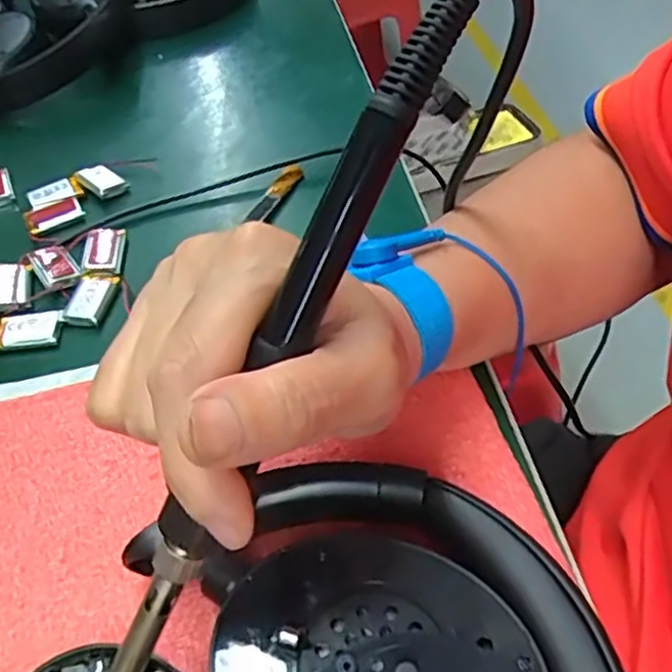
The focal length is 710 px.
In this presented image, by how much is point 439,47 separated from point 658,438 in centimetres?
31.5

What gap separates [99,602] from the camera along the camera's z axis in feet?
0.805

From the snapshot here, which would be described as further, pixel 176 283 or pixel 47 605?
pixel 47 605

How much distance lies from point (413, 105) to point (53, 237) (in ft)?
0.954

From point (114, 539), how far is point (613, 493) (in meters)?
0.270

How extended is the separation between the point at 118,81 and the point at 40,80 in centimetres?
5.8

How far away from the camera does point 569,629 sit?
0.666 feet

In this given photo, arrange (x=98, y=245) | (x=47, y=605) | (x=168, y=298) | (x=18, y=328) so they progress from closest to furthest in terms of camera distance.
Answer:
(x=168, y=298)
(x=47, y=605)
(x=18, y=328)
(x=98, y=245)

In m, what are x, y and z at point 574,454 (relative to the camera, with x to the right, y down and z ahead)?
(0.177, 0.088, 0.545)

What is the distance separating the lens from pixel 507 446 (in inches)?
10.68

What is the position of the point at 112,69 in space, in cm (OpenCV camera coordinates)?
(-16.7, -19.9, 51.4)

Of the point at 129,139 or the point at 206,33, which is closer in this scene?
the point at 129,139

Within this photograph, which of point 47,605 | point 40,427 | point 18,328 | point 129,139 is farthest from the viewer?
point 129,139

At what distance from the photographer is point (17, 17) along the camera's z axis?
509 mm

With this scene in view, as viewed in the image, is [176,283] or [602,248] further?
[602,248]

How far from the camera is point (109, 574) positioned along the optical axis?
251 mm

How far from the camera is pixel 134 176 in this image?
41.4 centimetres

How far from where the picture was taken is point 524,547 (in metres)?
0.218

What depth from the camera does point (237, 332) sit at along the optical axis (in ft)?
0.553

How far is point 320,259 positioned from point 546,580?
0.117 metres

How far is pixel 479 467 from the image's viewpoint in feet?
0.879

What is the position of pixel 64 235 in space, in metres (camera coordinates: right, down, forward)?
(-0.153, -0.057, 0.394)

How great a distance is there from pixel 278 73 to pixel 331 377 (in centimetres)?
38.5
